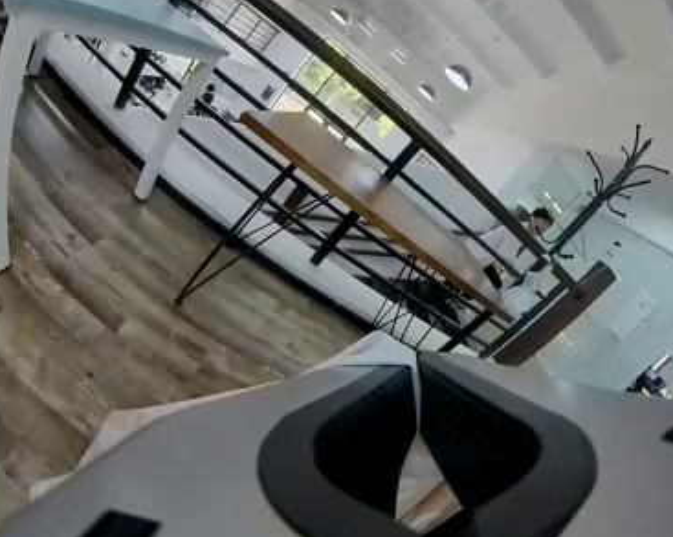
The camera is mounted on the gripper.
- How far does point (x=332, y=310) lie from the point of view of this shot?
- 151.8 centimeters
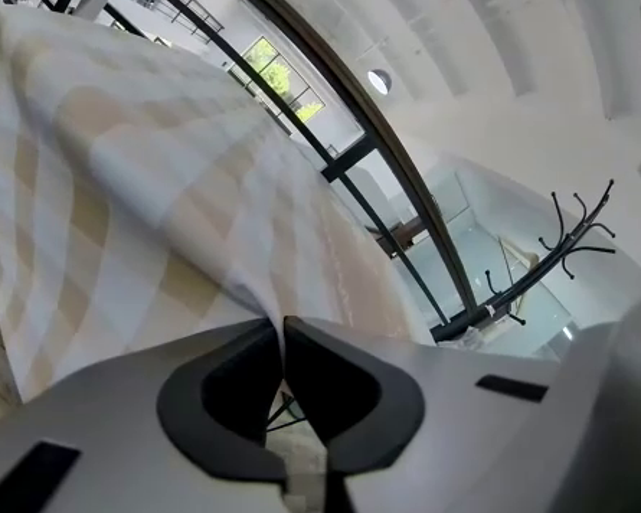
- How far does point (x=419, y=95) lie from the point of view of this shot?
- 380.7 centimeters
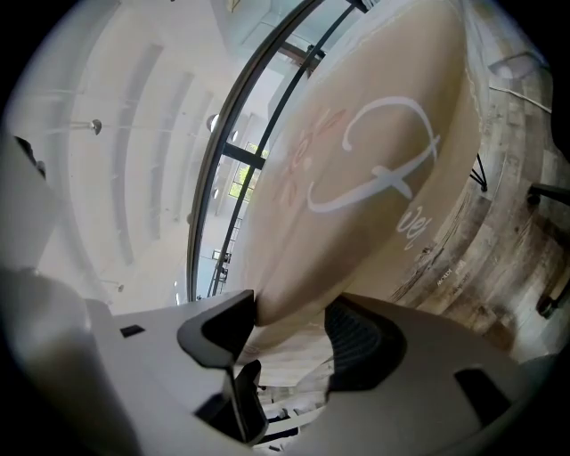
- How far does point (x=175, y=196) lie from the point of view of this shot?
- 392.6 centimeters
